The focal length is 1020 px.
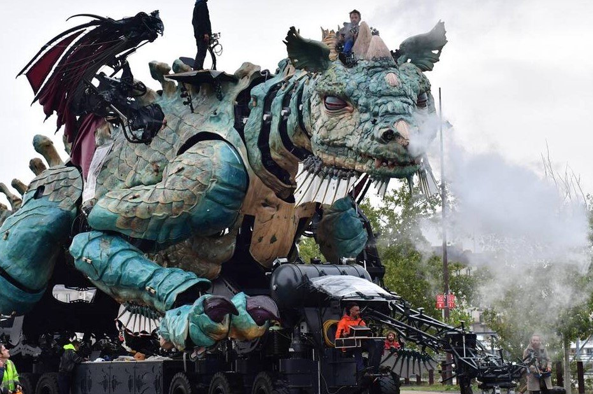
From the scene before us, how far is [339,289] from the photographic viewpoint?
1315 centimetres

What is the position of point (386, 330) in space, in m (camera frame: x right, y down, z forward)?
(1.22, 1.80, 13.78)

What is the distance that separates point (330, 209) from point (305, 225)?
769mm

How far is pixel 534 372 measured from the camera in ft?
55.2

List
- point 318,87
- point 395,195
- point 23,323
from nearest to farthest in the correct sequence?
point 318,87
point 23,323
point 395,195

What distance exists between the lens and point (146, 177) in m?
14.4

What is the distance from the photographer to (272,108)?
13.7 metres

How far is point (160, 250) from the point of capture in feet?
47.5

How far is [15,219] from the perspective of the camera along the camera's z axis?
15976mm

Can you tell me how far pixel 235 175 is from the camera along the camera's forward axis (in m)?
13.6

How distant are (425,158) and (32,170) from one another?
322 inches

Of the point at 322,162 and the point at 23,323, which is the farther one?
the point at 23,323

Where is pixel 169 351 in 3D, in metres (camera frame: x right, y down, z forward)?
(-1.84, 2.23, 14.75)

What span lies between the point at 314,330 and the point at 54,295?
6.53m

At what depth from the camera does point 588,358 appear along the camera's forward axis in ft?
99.0

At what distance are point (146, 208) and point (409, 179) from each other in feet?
12.0

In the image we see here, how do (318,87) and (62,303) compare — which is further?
(62,303)

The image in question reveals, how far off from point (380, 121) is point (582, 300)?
11055mm

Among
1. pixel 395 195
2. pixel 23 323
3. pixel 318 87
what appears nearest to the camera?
pixel 318 87

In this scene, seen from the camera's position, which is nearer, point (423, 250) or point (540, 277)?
point (540, 277)

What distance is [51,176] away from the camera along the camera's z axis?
1629cm

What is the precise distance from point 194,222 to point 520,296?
10.5 metres

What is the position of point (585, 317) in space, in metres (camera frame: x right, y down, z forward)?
(6.23, 2.61, 22.09)
